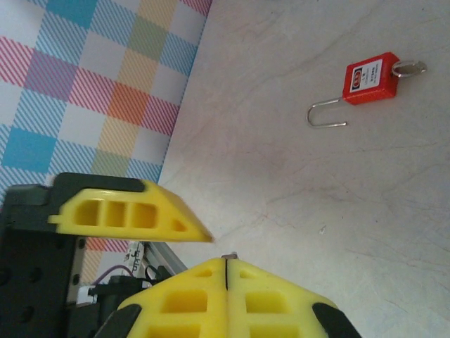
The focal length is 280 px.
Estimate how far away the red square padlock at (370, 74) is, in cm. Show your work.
Real span ≈ 4.2 cm
Edge pixels: (367, 59), (375, 100)
Span in pixels = √((375 − 367)² + (100 − 59)²) = 42 px
Depth = focal length × real span ÷ span in pixels = 280 × 4.2 ÷ 42 = 28.0 cm
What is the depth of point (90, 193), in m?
0.118
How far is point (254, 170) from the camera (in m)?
0.410
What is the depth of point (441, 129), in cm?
22.5
